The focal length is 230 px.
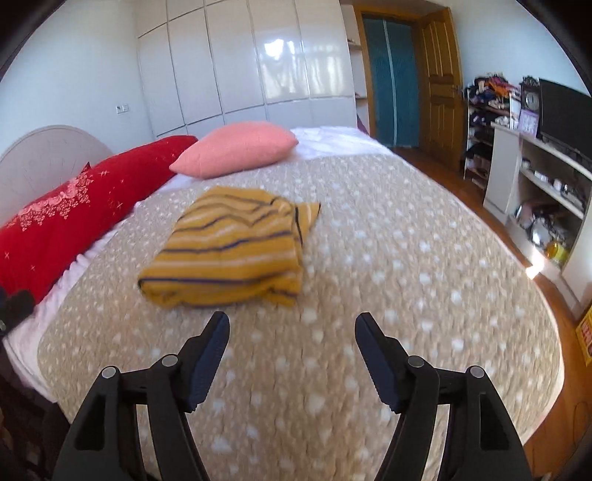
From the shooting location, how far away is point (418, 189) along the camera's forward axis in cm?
41.3

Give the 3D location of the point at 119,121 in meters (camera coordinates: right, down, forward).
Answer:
(-1.527, -1.170, 1.303)

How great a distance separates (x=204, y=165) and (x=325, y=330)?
625 mm

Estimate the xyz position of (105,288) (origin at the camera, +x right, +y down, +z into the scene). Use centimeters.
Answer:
(-34.7, 6.5, 31.2)

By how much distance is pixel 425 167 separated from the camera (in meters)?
2.013

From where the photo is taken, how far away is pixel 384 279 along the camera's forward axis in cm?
24.6

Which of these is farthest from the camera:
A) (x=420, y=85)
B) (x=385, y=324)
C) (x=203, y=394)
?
(x=420, y=85)

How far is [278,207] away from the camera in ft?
1.004

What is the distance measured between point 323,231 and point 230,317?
0.191 m

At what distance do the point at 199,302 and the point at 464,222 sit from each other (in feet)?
1.385

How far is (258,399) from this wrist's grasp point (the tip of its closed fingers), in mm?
100

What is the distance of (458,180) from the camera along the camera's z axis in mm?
1708

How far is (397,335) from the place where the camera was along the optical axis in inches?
7.37

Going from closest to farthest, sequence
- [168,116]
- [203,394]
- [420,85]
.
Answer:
1. [203,394]
2. [168,116]
3. [420,85]

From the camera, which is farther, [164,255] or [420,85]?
[420,85]

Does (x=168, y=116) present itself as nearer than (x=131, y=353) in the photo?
No

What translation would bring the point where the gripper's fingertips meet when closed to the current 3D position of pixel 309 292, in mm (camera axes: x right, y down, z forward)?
(18, 7, 124)

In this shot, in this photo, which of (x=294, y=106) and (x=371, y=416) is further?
(x=294, y=106)

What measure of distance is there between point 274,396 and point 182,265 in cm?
16.5

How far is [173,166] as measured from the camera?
0.620 m

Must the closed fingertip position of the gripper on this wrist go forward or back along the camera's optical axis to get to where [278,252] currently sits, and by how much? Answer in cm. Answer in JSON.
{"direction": "forward", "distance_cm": 8.9}

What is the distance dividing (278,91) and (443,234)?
204.4 centimetres

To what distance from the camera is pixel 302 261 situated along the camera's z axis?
29.6cm

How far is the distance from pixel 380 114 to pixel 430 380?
10.584 ft

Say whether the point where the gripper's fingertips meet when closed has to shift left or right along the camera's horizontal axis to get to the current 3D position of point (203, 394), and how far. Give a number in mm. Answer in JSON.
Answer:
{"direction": "left", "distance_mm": 34}

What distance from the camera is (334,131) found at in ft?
3.524

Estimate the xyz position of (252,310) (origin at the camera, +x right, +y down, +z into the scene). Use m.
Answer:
(-0.043, 0.062, 0.242)
